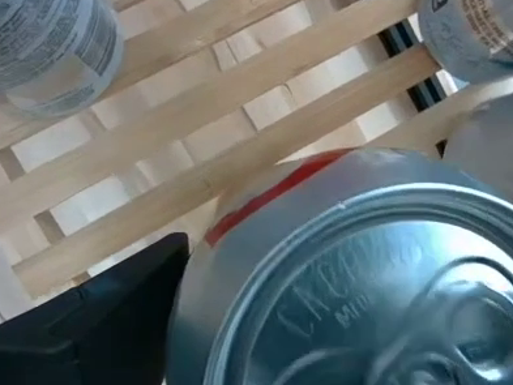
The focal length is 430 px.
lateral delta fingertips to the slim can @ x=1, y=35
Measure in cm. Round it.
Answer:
Left: 7 cm.
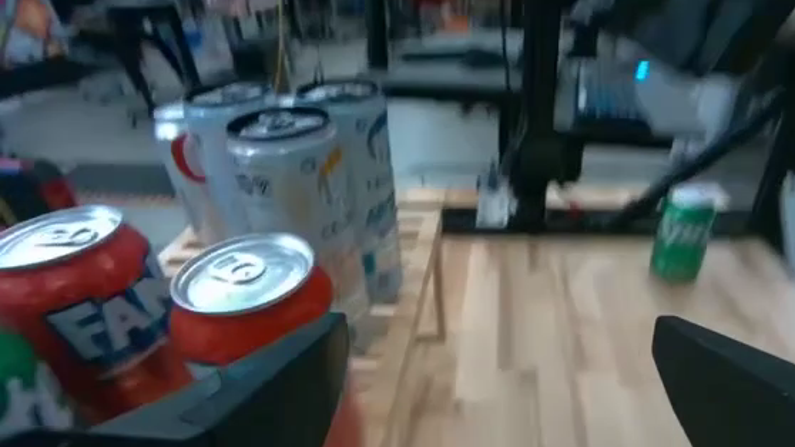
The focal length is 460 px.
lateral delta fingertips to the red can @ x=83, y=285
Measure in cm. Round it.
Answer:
Left: 18 cm.
